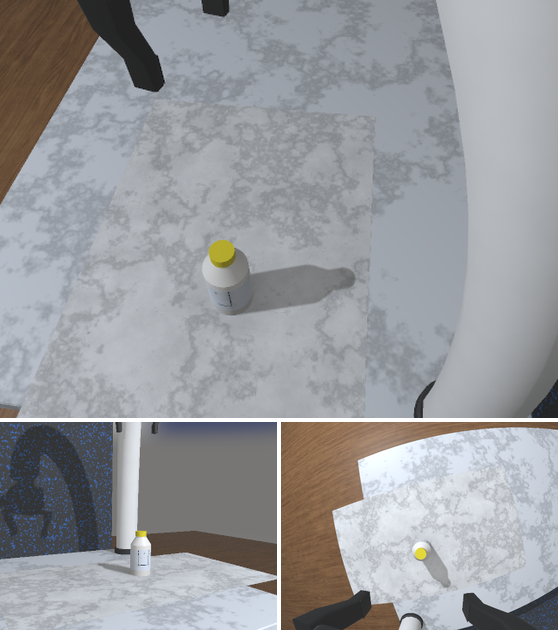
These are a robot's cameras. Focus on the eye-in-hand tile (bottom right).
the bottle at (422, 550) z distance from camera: 15.2 in.
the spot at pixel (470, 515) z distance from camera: 19.3 in.
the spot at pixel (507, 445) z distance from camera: 18.7 in.
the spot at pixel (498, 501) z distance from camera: 18.9 in.
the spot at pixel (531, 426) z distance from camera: 39.7 in.
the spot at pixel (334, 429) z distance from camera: 47.1 in.
